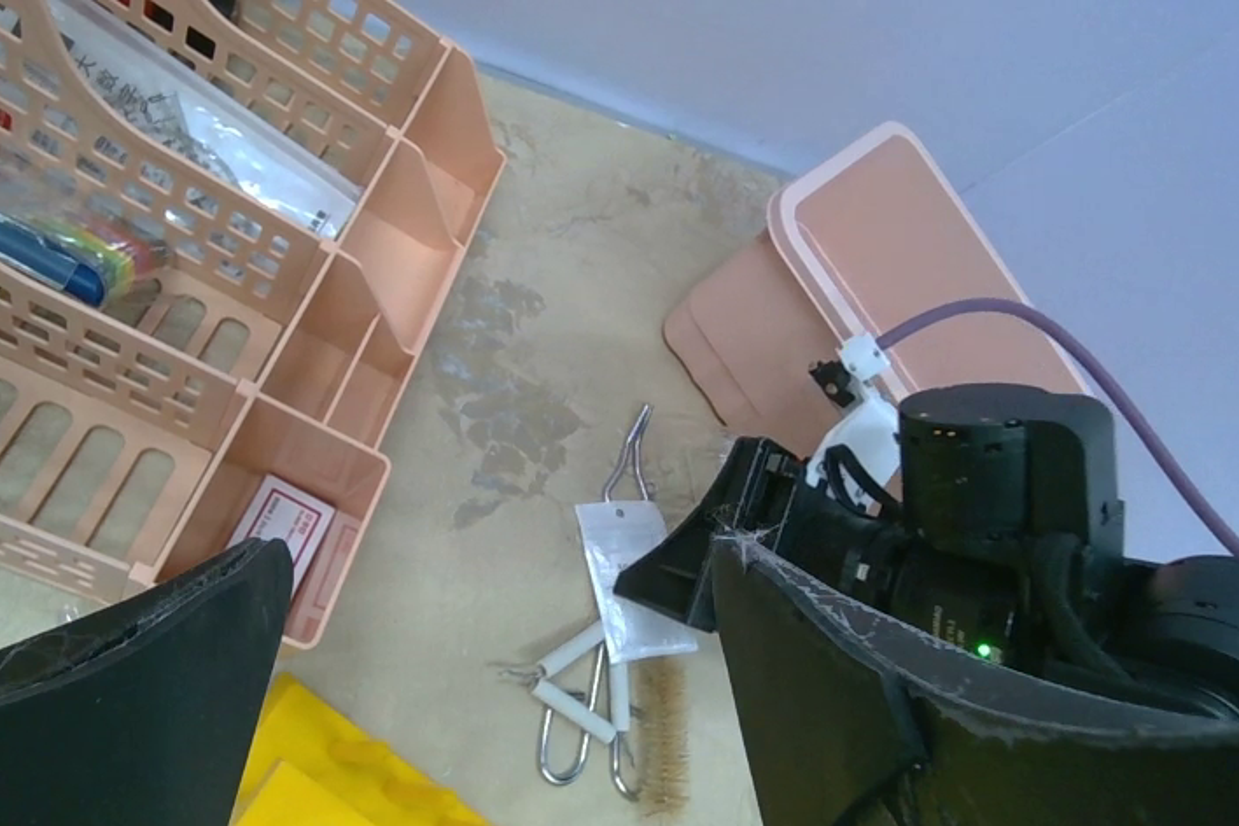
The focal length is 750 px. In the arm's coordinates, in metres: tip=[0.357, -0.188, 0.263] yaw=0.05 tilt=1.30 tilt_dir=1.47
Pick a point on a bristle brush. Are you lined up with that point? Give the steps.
Bristle brush: at (660, 762)
Spot straight below the gripper: (253, 677)
Error right in the picture: about 0.222 m
Error up in the picture: about -0.033 m
Picture right, in the arm's axes = (cos(yaw), sin(yaw)) = (cos(0.05), sin(0.05)) = (0.999, 0.050)
Picture up, in the arm's axes = (-sin(yaw), cos(yaw)) = (-0.050, 0.999)
Move = error right * picture right + error up * picture up = 0.222 * (0.999, 0.050) + (-0.033) * (-0.050, 0.999) = (0.223, -0.022) m
Target = tip + move = (0.357, -0.188) + (0.223, -0.022) = (0.580, -0.210) m
Length of the move = sqrt(0.223^2 + (-0.022)^2) = 0.224 m
Lined up (within 0.02 m)? 0.224 >= 0.02, so no
